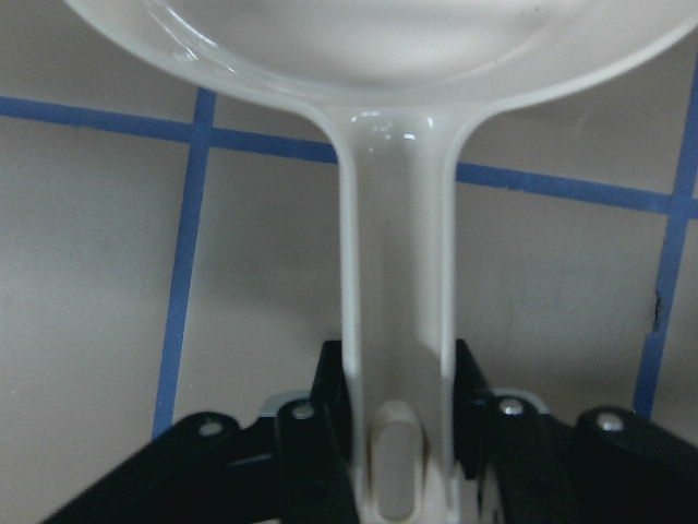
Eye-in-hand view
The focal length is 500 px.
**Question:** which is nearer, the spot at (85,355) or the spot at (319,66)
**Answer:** the spot at (319,66)

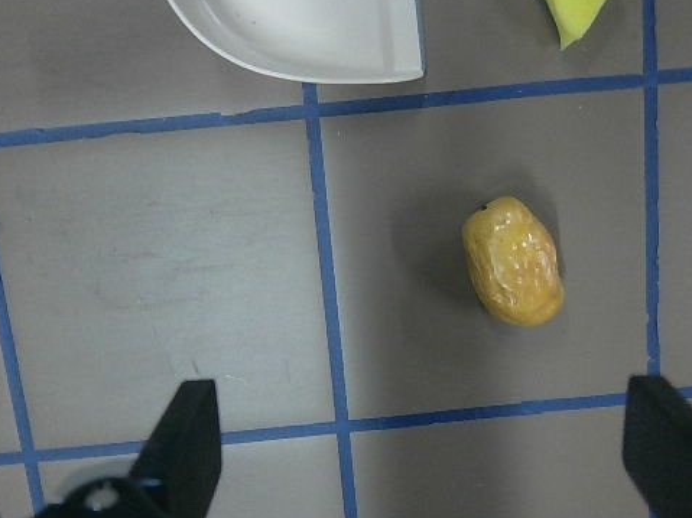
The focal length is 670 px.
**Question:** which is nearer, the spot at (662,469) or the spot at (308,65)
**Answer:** the spot at (662,469)

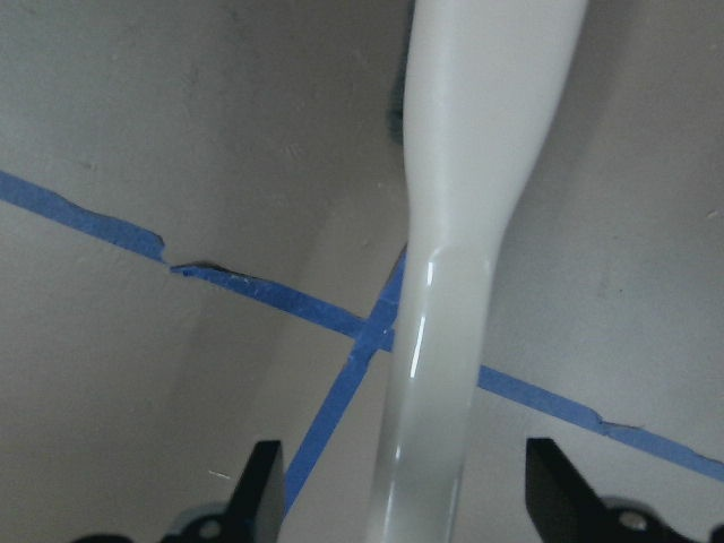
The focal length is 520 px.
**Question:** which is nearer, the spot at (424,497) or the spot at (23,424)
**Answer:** the spot at (424,497)

